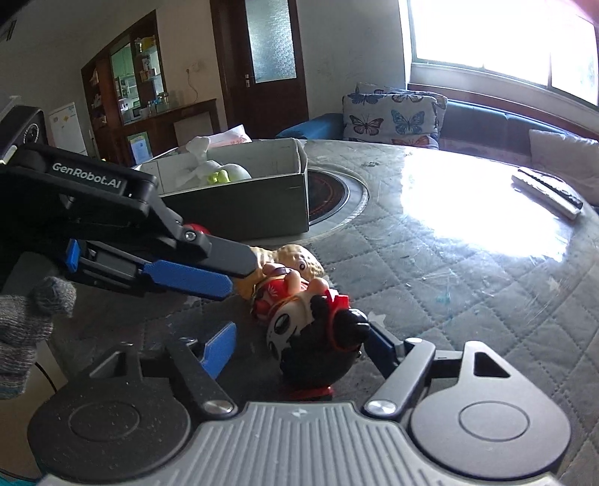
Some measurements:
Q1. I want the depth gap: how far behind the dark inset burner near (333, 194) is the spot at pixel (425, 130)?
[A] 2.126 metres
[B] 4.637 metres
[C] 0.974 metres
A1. C

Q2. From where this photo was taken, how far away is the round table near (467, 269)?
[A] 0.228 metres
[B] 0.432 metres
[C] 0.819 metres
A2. A

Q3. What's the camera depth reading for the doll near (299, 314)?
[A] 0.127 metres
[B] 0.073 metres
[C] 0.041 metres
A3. A

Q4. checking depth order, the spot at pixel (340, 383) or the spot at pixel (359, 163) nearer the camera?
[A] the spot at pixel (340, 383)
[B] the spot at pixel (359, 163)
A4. A

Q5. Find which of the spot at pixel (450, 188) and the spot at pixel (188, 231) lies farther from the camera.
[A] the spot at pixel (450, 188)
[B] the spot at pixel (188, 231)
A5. A

